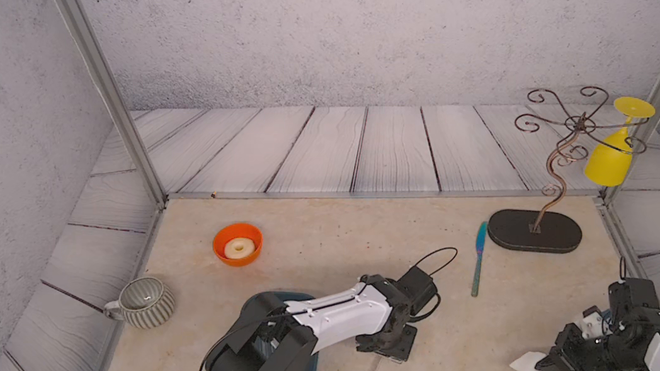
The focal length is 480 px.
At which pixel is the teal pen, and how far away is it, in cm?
(482, 238), 114.2 cm
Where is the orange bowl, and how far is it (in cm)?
(237, 245), 108.3 cm
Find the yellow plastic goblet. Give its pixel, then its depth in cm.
(609, 162), 99.0 cm
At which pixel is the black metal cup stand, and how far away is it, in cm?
(616, 133), 95.1 cm
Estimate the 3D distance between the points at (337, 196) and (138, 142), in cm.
49.7
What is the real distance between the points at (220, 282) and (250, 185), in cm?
30.6
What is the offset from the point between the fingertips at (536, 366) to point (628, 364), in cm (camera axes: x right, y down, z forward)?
7.3, -4.8, -15.3
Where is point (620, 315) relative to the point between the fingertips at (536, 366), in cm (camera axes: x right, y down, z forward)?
7.4, -11.3, -12.9
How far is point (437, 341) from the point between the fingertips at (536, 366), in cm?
20.7
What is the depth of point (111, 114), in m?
1.048
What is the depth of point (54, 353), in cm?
84.6
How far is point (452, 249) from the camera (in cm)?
84.9
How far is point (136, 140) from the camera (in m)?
1.121
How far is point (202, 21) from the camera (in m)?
0.934
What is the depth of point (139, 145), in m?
1.131
